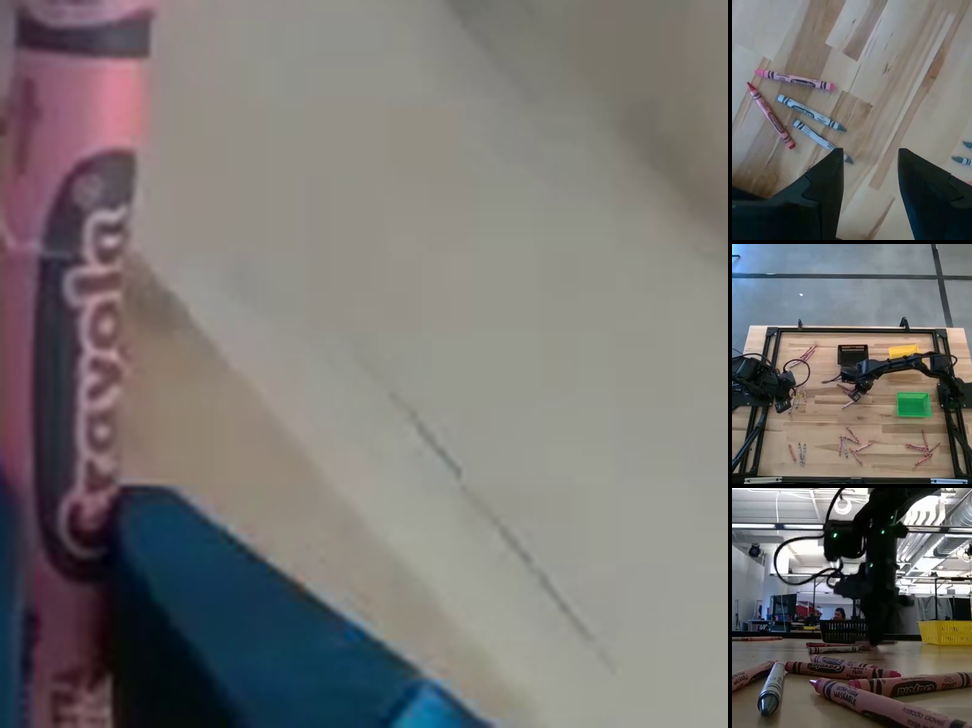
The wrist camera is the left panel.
Q: Distance of the spot at pixel (21, 385) from the lens?
A: 3.9 in.
Q: Checking: how far is the red wax crayon at (60, 322) from my camera right now?
A: 3.9 in.
Q: Would the spot at pixel (288, 351) be more than 3 in from the camera in this shot? Write 1 for yes and 0 for no.
A: 1
Q: what is distance of the spot at pixel (536, 147) to the camera
A: 4.5 in.
Q: What's the range from the camera to the spot at pixel (250, 84)?
A: 4.3 in.
Q: Estimate depth: the spot at pixel (230, 167).
A: 4.4 in.
